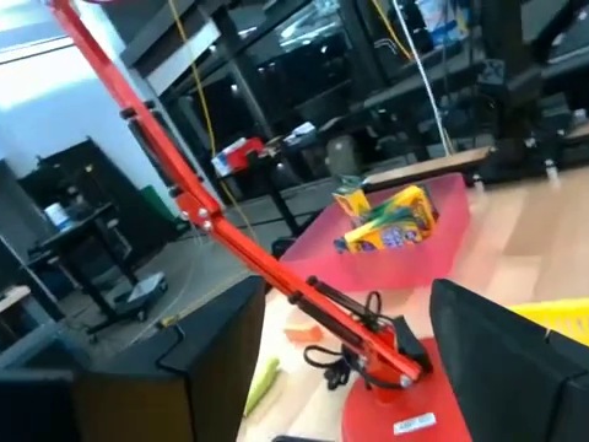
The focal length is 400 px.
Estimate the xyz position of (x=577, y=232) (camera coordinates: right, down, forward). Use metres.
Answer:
(0.329, 0.014, 0.446)

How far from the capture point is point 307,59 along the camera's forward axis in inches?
145.19

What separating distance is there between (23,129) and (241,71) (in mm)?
2273

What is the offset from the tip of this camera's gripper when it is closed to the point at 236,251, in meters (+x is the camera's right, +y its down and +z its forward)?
(-0.068, 0.008, 0.265)

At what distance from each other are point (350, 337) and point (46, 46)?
15.004 ft

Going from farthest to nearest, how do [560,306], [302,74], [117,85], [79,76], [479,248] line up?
1. [79,76]
2. [302,74]
3. [479,248]
4. [117,85]
5. [560,306]

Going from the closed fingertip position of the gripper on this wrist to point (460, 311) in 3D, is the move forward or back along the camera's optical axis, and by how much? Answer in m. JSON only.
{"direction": "back", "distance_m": 0.023}

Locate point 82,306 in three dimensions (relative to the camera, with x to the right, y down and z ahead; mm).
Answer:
(-2099, 848, 3989)

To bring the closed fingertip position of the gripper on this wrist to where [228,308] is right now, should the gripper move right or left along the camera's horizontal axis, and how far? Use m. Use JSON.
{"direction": "left", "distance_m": 0.028}

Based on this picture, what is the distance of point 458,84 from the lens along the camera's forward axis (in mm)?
945

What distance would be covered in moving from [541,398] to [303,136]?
2.716m

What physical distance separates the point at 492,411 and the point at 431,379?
0.292 metres

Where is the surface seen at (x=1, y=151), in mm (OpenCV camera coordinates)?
(-2881, -682, 3992)

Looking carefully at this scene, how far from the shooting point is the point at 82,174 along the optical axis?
3.567m

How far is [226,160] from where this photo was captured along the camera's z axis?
3.036 meters

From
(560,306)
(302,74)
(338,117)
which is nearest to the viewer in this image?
(560,306)

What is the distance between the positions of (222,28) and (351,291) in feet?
13.191

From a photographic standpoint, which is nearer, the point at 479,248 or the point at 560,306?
the point at 560,306

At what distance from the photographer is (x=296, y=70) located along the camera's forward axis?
12.441 ft

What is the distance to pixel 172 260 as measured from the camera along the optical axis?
4.802 metres

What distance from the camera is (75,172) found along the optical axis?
352.1 cm

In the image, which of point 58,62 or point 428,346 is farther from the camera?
point 58,62

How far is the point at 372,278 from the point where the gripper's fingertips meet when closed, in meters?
0.443

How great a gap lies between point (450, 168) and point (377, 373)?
1.758 ft

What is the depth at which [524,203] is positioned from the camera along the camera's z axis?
0.557 metres

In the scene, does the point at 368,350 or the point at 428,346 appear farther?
the point at 428,346

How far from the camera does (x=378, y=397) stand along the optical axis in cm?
34.5
